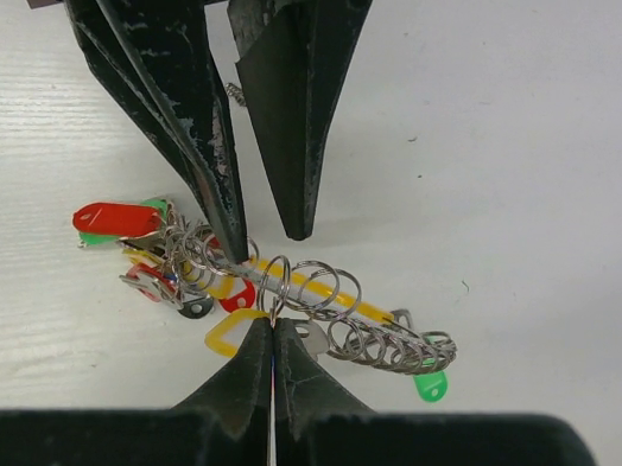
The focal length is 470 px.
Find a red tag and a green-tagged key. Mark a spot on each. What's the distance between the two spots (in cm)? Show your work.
Red tag: pixel (102, 218), depth: about 24.0 cm
Green-tagged key: pixel (88, 240), depth: about 24.1 cm
Offset in the image plane: about 1.4 cm
Depth offset = 24.1 - 24.0 = 0.1 cm
Total distance = sqrt(offset in the image plane^2 + depth offset^2) = sqrt(1.4^2 + 0.1^2) = 1.4 cm
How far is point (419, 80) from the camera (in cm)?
29.2
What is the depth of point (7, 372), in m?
0.25
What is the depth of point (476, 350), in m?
0.32
